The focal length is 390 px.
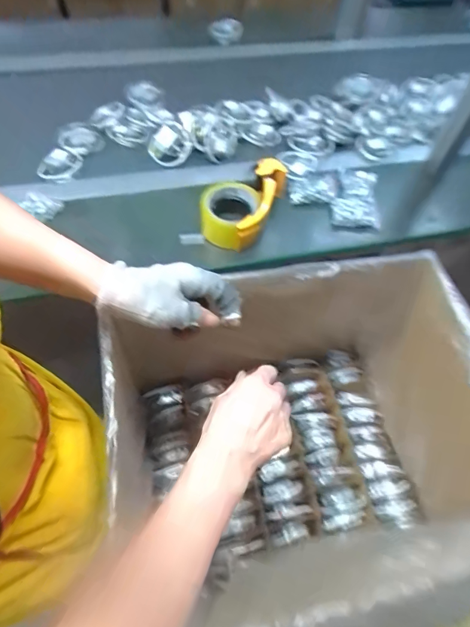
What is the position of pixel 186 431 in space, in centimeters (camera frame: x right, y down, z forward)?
(-8.3, 20.4, 66.6)

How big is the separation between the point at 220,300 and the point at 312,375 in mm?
406

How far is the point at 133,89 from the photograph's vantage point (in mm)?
884

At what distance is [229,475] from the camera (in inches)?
12.35

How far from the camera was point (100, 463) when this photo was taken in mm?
561

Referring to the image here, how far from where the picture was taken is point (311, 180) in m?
0.736

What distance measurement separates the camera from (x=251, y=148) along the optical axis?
2.540ft

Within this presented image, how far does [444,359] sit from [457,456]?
0.683ft

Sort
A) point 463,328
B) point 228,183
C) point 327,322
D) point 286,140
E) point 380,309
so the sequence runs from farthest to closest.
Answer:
point 286,140 > point 228,183 > point 327,322 > point 380,309 > point 463,328

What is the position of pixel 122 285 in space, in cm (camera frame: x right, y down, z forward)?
(-10.1, -2.5, 34.8)

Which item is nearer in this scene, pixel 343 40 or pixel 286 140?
pixel 286 140

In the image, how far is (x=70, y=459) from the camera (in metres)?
0.504

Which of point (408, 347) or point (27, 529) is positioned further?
point (408, 347)

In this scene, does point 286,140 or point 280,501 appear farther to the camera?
point 286,140

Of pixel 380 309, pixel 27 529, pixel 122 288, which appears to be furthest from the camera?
pixel 380 309

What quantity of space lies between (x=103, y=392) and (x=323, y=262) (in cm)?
30.5

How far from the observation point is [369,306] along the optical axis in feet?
1.796

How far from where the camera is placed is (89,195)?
713 mm

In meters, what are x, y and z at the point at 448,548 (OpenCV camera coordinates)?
(0.206, 0.227, 0.372)

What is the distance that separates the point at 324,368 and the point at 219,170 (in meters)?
0.432

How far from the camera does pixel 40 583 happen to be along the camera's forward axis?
432 millimetres

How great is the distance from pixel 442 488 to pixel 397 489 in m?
0.125

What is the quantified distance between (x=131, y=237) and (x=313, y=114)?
1.612ft
